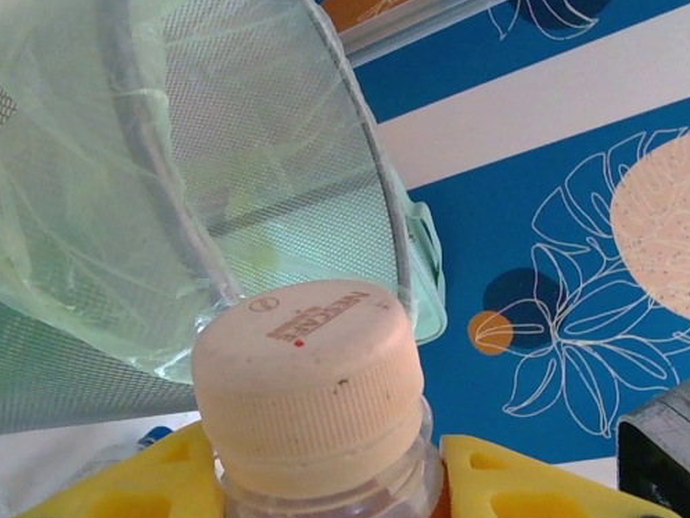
- The bin seen at (241, 136) nearer to the lens than pixel (503, 65)? (yes/no)
- Yes
- Measure the bin seen at (241, 136) to pixel (503, 65), straight line. Use m.
- Just about 0.487 m.
- Estimate the distance from the camera to pixel (471, 125). Use m.
- Maybe 0.771 m.
- How much distance separates the camera from pixel (438, 57) in m?
- About 0.787 m from the camera.
